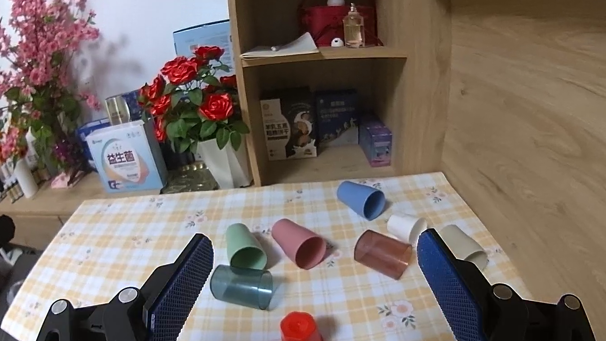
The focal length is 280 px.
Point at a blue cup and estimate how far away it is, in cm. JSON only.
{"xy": [365, 201], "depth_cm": 59.2}
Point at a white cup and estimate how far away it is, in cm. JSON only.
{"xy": [405, 227], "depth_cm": 51.4}
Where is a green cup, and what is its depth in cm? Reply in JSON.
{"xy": [238, 257], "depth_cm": 50.1}
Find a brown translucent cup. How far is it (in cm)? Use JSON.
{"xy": [383, 253], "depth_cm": 45.8}
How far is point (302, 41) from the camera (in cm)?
76.8
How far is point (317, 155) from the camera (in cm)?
98.5
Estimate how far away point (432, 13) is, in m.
0.580
